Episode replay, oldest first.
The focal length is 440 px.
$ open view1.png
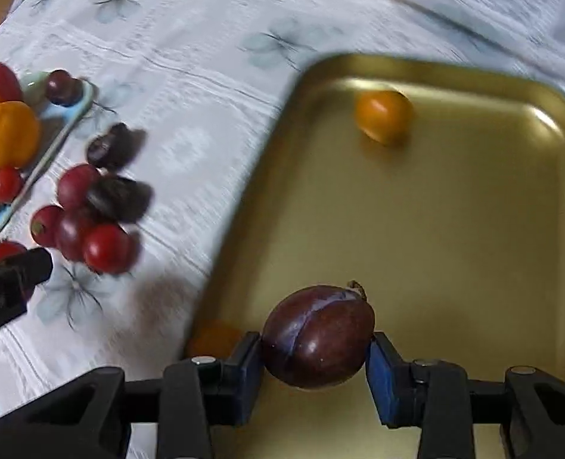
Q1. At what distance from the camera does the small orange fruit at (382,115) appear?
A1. about 11.4 inches

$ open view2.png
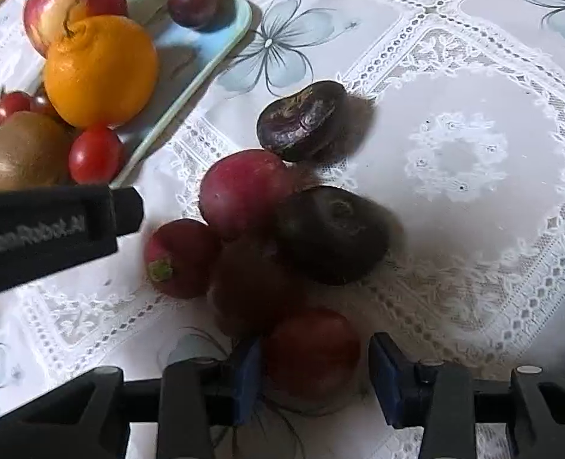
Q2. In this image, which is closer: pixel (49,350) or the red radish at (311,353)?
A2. the red radish at (311,353)

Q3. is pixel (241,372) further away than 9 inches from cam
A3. no

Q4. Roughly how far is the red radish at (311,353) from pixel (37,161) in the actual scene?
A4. about 7.6 inches

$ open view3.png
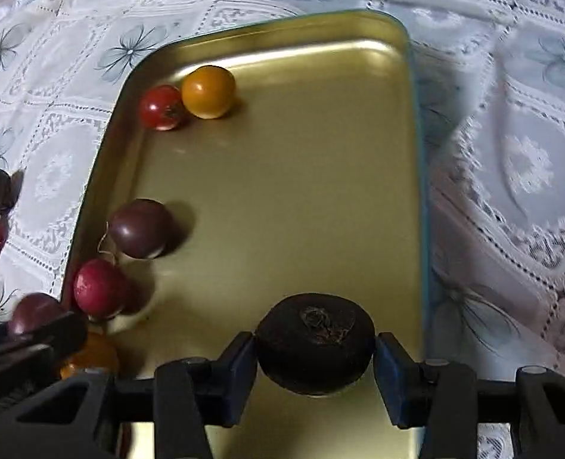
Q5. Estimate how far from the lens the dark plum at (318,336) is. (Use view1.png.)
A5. about 5.1 inches

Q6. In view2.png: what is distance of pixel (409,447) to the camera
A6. about 5.8 inches

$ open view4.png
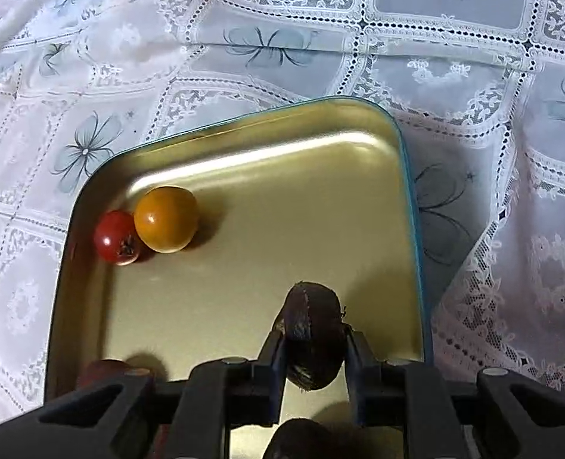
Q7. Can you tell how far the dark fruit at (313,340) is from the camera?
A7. about 5.1 inches

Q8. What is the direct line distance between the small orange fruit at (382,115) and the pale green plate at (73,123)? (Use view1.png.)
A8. about 11.9 inches

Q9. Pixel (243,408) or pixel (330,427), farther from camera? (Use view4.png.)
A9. pixel (330,427)

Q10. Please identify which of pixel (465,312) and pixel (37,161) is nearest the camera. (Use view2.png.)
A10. pixel (465,312)

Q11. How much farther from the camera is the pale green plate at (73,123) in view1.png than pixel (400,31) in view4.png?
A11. 3.9 inches

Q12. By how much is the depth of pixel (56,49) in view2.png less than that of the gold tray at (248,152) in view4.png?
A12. 2.2 inches

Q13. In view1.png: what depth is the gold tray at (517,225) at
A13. about 10.2 inches

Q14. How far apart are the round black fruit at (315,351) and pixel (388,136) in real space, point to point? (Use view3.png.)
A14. about 6.9 inches

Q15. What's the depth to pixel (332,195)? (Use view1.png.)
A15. about 11.7 inches

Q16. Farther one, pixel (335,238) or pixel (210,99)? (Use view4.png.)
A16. pixel (210,99)

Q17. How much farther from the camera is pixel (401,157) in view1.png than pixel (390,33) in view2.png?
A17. 3.3 inches

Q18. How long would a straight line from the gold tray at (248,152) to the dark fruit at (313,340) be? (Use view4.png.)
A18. about 6.3 inches

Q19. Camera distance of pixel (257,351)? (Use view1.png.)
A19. about 5.1 inches

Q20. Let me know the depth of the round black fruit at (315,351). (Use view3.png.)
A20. about 5.0 inches

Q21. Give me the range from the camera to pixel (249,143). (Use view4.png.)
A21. about 10.3 inches

